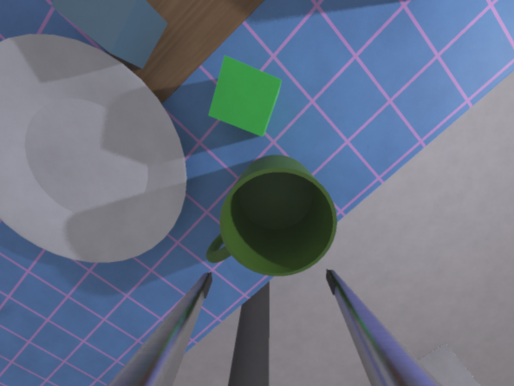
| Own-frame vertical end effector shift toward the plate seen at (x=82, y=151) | up |
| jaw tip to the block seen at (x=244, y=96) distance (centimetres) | 12.9 |
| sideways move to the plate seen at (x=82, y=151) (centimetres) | 18.9 left |
